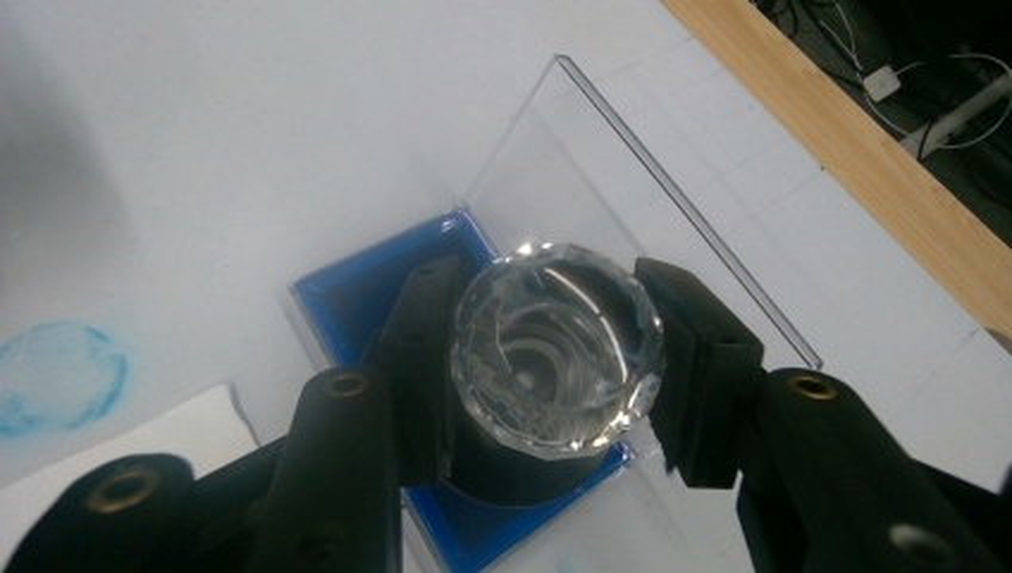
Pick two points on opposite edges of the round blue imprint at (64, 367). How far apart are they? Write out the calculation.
True size ≈ 4.2 cm
Edges: (64, 323), (64, 428)
Size in pixels = 428 - 323 = 105 px
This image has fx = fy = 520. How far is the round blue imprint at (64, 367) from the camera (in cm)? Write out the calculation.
Depth = focal length * true size / size in pixels = 520 * 4.2 / 105 = 20.8 cm
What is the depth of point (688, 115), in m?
0.315
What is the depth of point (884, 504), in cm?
5.1
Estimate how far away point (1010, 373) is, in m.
0.277
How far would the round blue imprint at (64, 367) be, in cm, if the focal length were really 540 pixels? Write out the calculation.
Depth = focal length * true size / size in pixels = 540 * 4.2 / 105 = 21.6 cm
